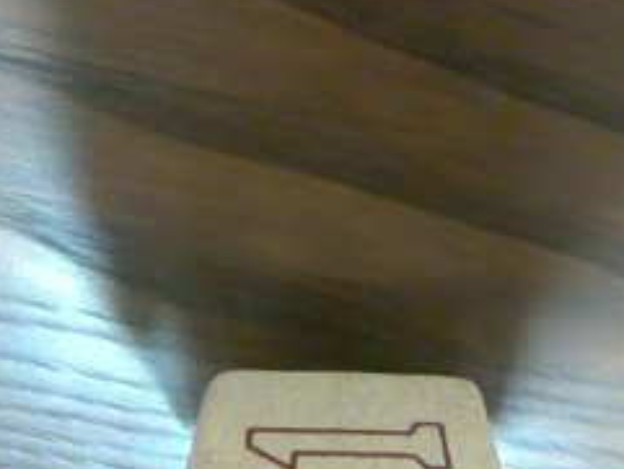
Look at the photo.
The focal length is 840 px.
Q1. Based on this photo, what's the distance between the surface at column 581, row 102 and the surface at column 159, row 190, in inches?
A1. I'd say 1.8 in.

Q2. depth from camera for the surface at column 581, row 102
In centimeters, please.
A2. Approximately 8.7 cm.

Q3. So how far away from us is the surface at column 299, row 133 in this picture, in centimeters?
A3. 8.9 cm from the camera.

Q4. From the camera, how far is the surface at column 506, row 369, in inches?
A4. I'd estimate 4.0 in.

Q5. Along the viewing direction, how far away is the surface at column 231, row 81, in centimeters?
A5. Somewhere near 8.7 cm.

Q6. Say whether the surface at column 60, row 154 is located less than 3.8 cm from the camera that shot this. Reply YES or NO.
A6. NO.

